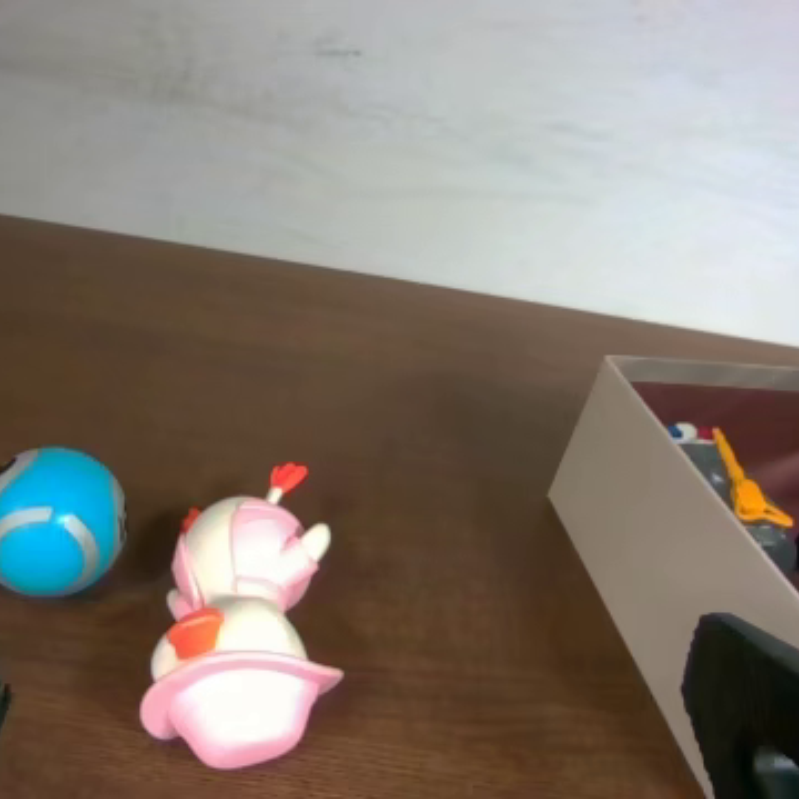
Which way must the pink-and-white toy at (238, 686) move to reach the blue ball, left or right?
left
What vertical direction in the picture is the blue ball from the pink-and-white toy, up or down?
up
